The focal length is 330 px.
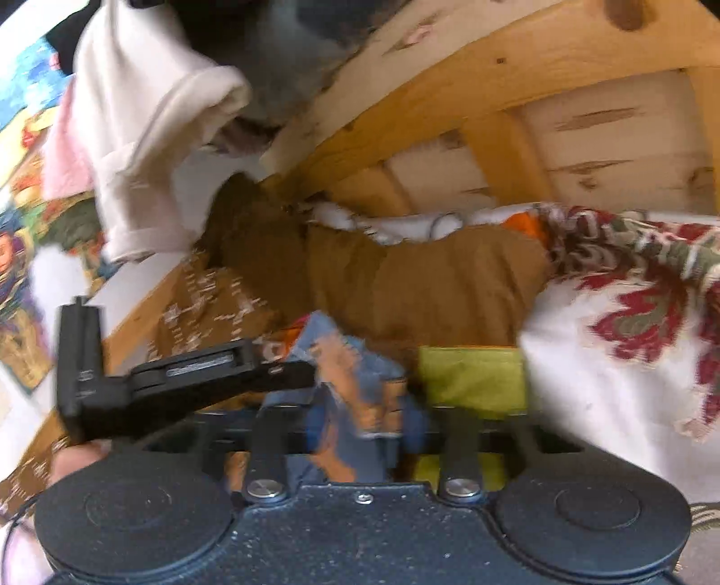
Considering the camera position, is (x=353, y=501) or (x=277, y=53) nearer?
(x=353, y=501)

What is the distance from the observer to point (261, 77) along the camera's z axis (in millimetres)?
282

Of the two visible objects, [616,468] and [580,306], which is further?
[580,306]

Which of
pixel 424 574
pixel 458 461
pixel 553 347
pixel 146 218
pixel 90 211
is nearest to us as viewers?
pixel 424 574

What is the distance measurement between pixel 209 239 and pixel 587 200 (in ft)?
1.528

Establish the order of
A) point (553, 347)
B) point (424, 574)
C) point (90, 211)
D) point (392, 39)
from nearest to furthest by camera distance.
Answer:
point (424, 574) < point (553, 347) < point (392, 39) < point (90, 211)

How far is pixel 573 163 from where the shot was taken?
210mm

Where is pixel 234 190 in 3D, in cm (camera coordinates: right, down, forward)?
(-19.1, -17.8, 44.7)

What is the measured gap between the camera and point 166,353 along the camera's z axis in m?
0.485

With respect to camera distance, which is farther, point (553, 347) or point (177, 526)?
point (553, 347)

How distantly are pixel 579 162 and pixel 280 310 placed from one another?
0.289 meters

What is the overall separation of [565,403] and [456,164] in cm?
27.2

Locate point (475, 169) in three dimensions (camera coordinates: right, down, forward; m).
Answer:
(0.105, -0.134, 0.286)

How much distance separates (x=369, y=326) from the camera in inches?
7.72

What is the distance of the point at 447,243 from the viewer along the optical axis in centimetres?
15.8

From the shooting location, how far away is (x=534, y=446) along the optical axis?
6.8 centimetres

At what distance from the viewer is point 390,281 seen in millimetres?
192

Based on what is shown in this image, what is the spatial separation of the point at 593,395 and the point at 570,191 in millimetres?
219

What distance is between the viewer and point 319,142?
42.5 cm

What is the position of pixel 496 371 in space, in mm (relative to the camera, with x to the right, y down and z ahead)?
(46, 21, 110)

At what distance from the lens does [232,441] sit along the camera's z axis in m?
0.076

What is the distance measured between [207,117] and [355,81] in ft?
0.523

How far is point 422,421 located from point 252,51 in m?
0.354
